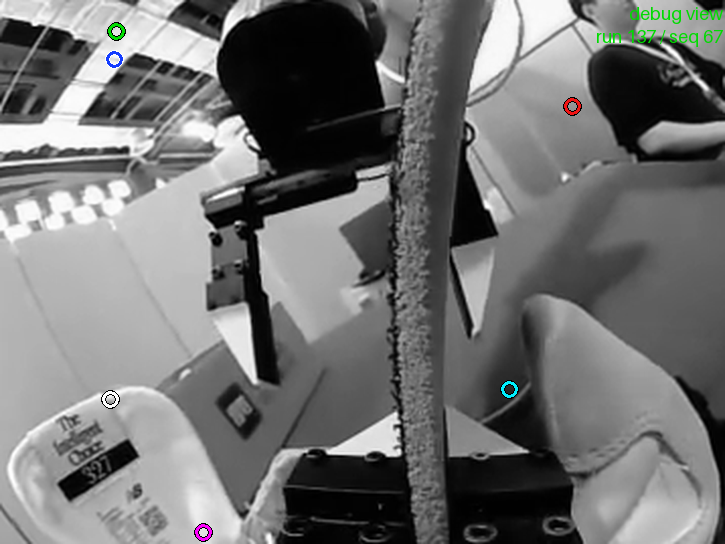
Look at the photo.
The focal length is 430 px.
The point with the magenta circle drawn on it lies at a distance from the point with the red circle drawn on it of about one hundred ninety-seven centimetres.
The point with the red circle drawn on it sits one hundred sixty-three centimetres from the camera.
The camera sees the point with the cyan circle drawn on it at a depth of thirty-one centimetres.
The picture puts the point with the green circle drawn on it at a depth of four hundred fifty-eight centimetres.
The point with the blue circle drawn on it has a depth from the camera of four hundred ninety-eight centimetres.
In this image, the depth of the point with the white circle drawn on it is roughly fourteen centimetres.
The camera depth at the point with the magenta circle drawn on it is thirteen centimetres.
